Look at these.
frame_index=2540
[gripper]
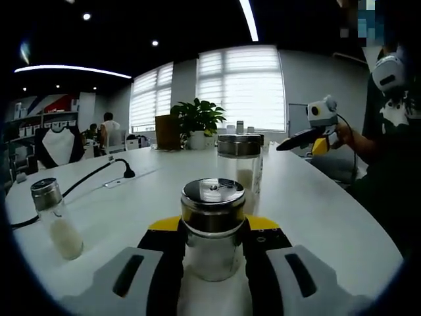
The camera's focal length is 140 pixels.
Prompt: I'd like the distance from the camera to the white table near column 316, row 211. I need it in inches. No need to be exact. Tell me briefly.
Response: 7 inches or so.

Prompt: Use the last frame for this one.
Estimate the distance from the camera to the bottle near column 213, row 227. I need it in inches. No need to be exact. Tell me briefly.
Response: It's about 3 inches away.

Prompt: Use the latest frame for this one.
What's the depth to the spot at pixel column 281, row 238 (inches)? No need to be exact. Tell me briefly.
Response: About 3 inches.

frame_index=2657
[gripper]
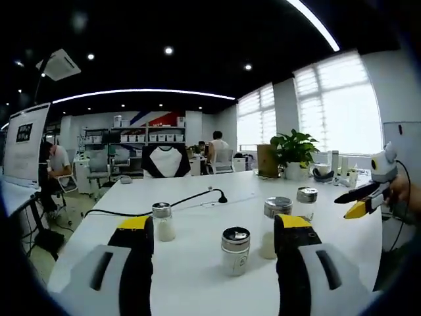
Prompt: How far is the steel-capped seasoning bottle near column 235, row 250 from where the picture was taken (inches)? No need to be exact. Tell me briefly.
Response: Estimated at 6 inches.

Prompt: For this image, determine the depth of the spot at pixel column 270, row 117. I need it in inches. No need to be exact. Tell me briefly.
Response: The depth is 123 inches.

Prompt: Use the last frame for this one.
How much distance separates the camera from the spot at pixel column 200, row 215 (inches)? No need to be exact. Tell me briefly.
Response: It's 16 inches away.

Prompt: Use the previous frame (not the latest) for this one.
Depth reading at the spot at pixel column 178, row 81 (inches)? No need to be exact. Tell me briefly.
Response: Maybe 106 inches.

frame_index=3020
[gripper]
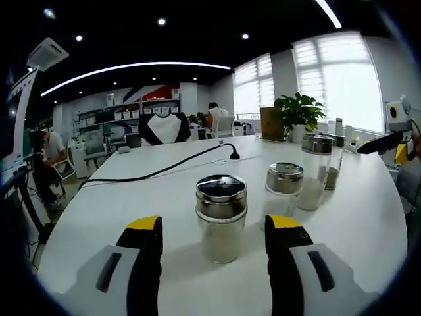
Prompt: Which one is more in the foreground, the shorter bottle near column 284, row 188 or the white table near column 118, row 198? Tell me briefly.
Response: The shorter bottle is closest.

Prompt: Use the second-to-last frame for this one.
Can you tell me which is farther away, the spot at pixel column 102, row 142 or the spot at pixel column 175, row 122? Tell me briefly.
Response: The spot at pixel column 175, row 122 lies farther out.

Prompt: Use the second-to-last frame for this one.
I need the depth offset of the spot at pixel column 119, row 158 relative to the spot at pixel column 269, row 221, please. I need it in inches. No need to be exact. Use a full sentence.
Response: The spot at pixel column 119, row 158 sits 143 inches further back.

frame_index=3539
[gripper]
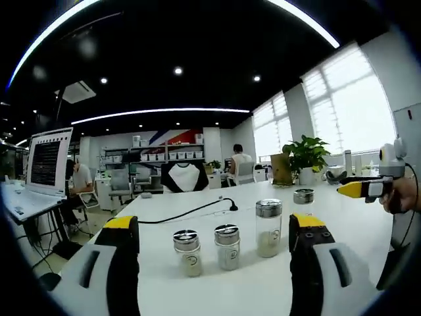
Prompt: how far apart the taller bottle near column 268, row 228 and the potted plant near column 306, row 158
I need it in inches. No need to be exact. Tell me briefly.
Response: About 31 inches.

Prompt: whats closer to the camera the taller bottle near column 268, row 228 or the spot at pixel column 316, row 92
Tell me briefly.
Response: The taller bottle near column 268, row 228.

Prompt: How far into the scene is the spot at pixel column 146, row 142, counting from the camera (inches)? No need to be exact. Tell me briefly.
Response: Roughly 188 inches from the viewpoint.

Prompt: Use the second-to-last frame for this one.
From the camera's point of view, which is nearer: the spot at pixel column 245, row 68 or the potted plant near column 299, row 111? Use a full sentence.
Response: It looks like the potted plant near column 299, row 111 is nearer.

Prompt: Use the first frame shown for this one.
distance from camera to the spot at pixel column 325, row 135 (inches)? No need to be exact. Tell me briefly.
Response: 8 inches.

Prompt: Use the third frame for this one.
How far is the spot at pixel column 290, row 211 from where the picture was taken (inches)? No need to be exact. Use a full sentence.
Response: The spot at pixel column 290, row 211 sits about 5 inches away.

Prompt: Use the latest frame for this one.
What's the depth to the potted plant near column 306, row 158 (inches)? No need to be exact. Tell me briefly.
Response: Roughly 32 inches.

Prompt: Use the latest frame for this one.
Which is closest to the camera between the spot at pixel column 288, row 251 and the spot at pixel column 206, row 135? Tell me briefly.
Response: It's the spot at pixel column 288, row 251.

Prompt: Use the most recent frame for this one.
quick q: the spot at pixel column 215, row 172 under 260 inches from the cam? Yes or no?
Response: yes

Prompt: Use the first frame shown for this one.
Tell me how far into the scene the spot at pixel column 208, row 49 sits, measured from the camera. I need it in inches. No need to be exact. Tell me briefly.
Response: I'd say 91 inches.

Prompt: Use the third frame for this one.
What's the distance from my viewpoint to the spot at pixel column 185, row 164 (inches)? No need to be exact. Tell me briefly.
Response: I'd say 18 inches.

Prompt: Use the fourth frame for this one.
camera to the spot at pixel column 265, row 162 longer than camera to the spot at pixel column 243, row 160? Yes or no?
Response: yes

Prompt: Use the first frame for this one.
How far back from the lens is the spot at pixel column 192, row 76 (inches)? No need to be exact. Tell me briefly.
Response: Close to 100 inches.

